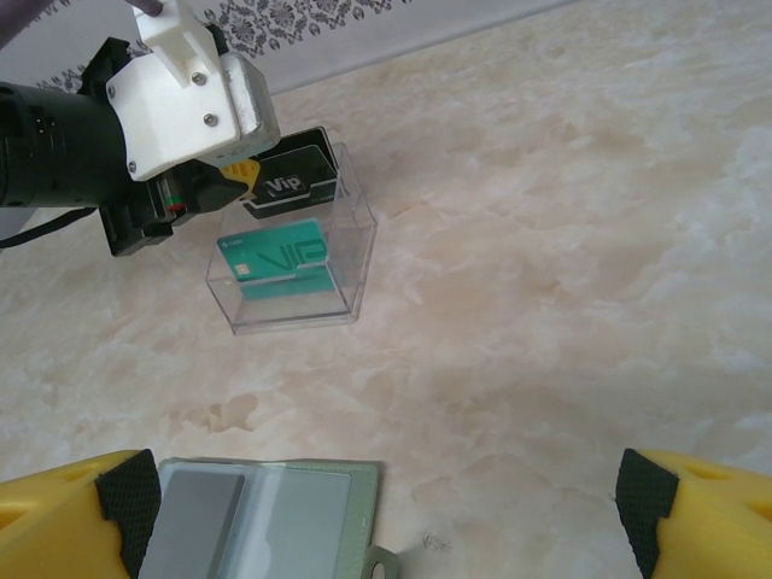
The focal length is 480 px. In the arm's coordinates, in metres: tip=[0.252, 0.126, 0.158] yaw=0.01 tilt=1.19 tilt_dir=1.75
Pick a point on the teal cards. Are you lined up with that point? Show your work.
Teal cards: at (278, 259)
Going straight down, the gripper lands: below the image
Gap right in the image ≈ -0.130 m
Gap up in the image ≈ 0.208 m
Image right, in the arm's axes = (cos(yaw), sin(yaw)) = (cos(0.01), sin(0.01)) = (1.000, 0.010)
Image up, in the arm's axes = (-sin(yaw), cos(yaw)) = (-0.010, 1.000)
Move = gap right × image right + gap up × image up = -0.130 × (1.000, 0.010) + 0.208 × (-0.010, 1.000) = (-0.132, 0.207) m
New position = tip + move = (0.252, 0.126) + (-0.132, 0.207) = (0.120, 0.333) m
Length of the move = √((-0.132)² + 0.207²) = 0.246 m
Lined up (within 0.02 m)? 0.246 ≥ 0.02, so no
